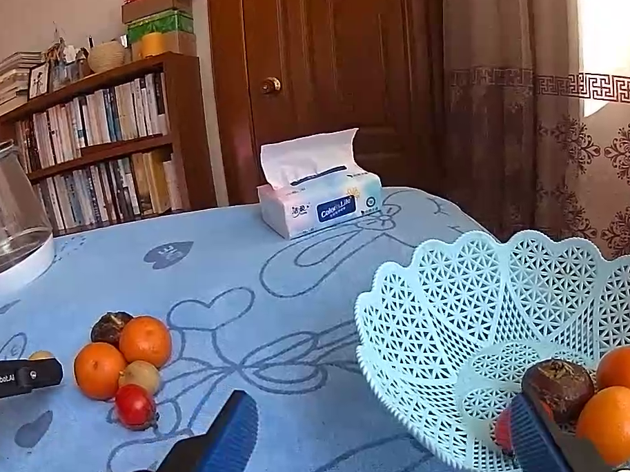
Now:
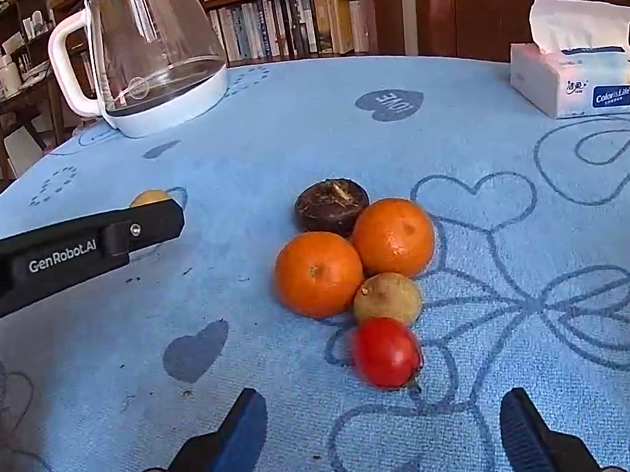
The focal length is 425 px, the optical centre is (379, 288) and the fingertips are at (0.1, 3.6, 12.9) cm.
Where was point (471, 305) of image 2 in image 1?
[193, 375]
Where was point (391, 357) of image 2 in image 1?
[134, 406]
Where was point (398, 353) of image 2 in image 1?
[138, 403]
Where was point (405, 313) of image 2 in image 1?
[146, 383]
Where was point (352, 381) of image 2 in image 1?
[121, 429]
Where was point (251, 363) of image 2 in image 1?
[65, 431]
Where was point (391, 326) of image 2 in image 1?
[134, 389]
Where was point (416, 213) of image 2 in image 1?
[155, 323]
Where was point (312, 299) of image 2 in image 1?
[94, 383]
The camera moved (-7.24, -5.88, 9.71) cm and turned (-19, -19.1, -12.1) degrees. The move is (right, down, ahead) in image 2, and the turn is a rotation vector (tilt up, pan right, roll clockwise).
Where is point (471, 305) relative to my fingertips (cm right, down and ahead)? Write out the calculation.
Same point in image 1: (193, 375)
Lens distortion: too large to triangulate
Depth ≈ 19.0 cm
Right of the camera = (x - centre x) * depth / focal length = (471 - 379) * 19.0 / 425 = 4.1 cm
Down from the camera = (y - centre y) * depth / focal length = (305 - 288) * 19.0 / 425 = 0.8 cm
From the fingertips = (right, down, depth) - fingertips = (4.1, 0.8, 19.0) - (0.1, 3.6, 12.9) = (4.0, -2.8, 6.1) cm
Between the fingers? no
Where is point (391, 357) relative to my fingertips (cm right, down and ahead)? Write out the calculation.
Same point in image 1: (134, 406)
Lens distortion: too large to triangulate
Depth ≈ 15.4 cm
Right of the camera = (x - centre x) * depth / focal length = (391 - 379) * 15.4 / 425 = 0.4 cm
Down from the camera = (y - centre y) * depth / focal length = (357 - 288) * 15.4 / 425 = 2.5 cm
From the fingertips = (right, down, depth) - fingertips = (0.4, 2.5, 15.4) - (0.1, 3.6, 12.9) = (0.3, -1.1, 2.5) cm
Between the fingers? no
